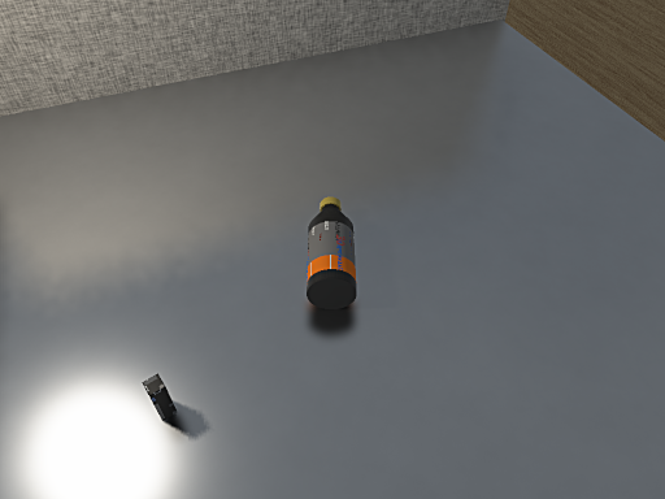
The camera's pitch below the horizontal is 47 deg.
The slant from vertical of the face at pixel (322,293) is 0 deg.
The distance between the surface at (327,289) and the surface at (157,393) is 22.6 cm.
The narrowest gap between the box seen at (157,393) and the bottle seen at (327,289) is 19.5 cm.
